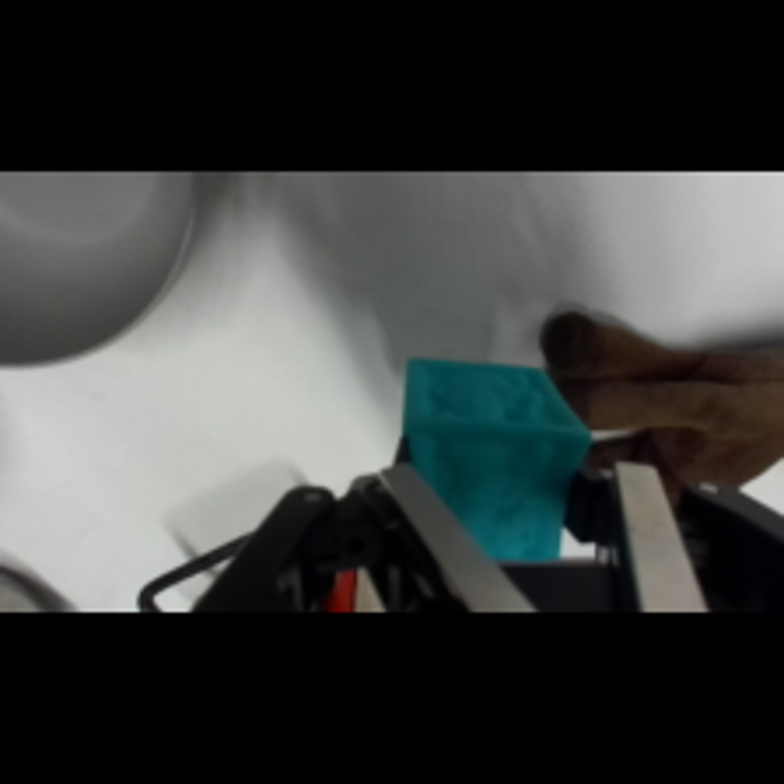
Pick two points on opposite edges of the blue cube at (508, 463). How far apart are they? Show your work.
Physical span ~ 5.3 cm
Endpoints: (404, 456), (578, 468)
Apparent span = sqrt((578 - 404)**2 + (468 - 456)**2) = 174 px
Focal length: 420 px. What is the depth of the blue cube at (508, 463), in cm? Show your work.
Depth = focal length * physical span / apparent span = 420 * 5.3 / 174 = 12.8 cm
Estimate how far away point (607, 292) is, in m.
0.217
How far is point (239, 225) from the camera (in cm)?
20.4
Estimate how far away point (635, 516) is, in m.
0.091
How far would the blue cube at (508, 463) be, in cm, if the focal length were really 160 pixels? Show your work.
Depth = focal length * physical span / apparent span = 160 * 5.3 / 174 = 4.9 cm
